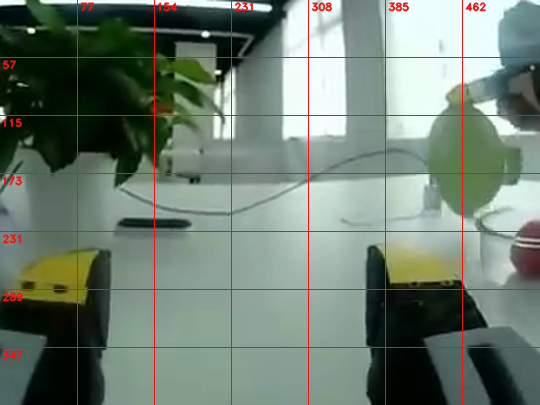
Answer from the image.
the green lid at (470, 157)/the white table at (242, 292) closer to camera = the white table
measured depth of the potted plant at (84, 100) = 13.3 inches
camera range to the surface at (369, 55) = 98.9 inches
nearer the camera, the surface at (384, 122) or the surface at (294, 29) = the surface at (384, 122)
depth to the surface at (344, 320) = 11.1 inches
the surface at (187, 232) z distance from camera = 21.4 inches
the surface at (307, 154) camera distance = 146.9 inches
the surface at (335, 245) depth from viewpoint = 19.6 inches
